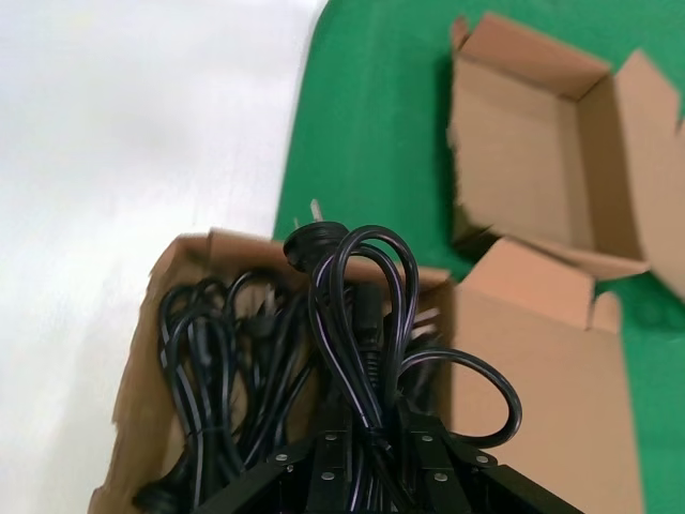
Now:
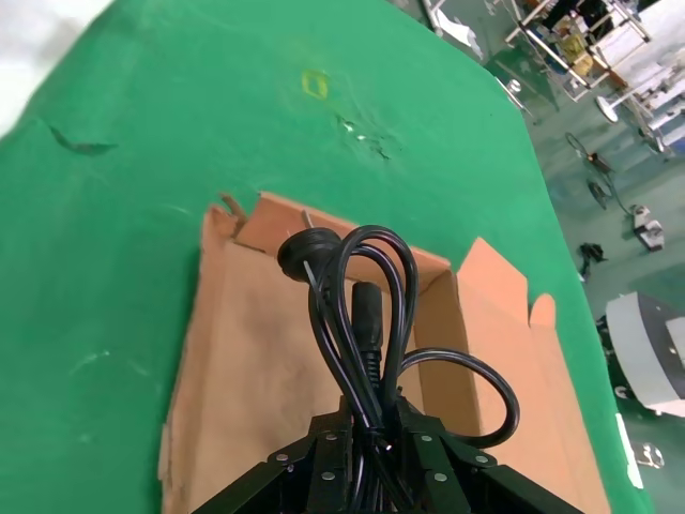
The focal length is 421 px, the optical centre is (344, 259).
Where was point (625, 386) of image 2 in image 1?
out of view
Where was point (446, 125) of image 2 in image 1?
out of view
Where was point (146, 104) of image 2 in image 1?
out of view
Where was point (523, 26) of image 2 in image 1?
out of view
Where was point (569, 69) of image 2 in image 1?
out of view
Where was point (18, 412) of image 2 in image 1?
[372, 127]
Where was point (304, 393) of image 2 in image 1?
[505, 146]
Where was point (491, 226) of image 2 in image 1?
[648, 58]
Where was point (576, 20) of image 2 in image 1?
out of view
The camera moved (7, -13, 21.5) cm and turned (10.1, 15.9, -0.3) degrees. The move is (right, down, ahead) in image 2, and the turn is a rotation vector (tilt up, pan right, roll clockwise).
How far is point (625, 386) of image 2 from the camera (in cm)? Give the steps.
In image 1: out of view, so can't triangulate
Depth by eye ≈ 193.7 cm
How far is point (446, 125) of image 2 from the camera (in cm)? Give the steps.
In image 1: out of view, so can't triangulate
Depth by eye ≈ 59.1 cm
